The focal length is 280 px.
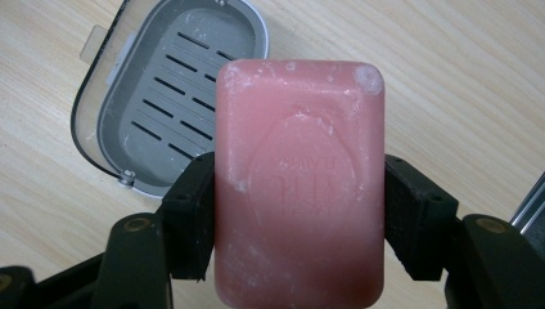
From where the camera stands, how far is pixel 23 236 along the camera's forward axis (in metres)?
0.211

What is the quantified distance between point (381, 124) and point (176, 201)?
0.059 meters

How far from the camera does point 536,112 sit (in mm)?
225

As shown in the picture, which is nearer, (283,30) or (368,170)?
(368,170)

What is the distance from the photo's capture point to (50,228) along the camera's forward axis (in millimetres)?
212

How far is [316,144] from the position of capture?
0.253 feet

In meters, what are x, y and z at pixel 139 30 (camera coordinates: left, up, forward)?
(0.082, 0.077, 0.173)

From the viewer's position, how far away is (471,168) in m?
0.226

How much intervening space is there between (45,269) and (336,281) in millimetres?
242

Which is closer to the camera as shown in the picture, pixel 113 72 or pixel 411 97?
pixel 113 72

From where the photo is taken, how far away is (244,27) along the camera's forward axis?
17.0 centimetres

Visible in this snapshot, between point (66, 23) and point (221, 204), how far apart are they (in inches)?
8.30

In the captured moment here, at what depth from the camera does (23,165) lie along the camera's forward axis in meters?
0.207

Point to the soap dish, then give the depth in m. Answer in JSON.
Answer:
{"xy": [174, 90], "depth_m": 0.180}

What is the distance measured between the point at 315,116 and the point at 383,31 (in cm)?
17.8

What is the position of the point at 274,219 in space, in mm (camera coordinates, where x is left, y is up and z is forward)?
(-1, -18, 77)

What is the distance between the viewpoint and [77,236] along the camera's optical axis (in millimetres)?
213

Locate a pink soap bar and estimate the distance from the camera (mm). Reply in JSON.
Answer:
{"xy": [298, 180], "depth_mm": 77}

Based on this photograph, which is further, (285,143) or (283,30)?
(283,30)
